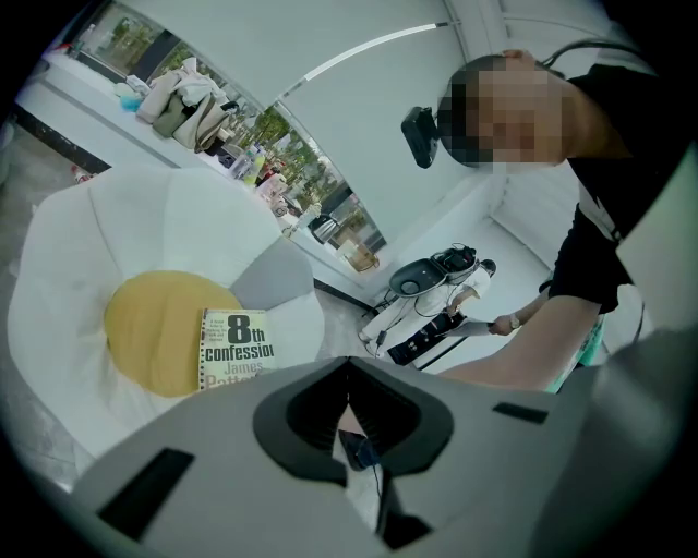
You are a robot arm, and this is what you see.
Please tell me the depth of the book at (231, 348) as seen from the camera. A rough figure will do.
The range from the camera to the book at (231, 348) is 33 cm.
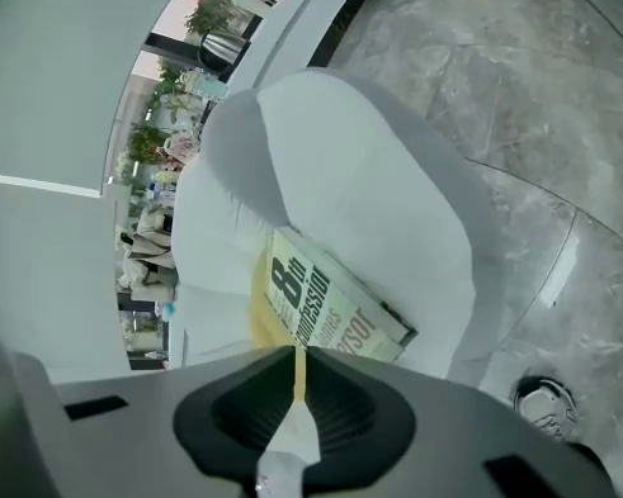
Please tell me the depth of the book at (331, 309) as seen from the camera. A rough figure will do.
The range from the camera to the book at (331, 309) is 22 cm.
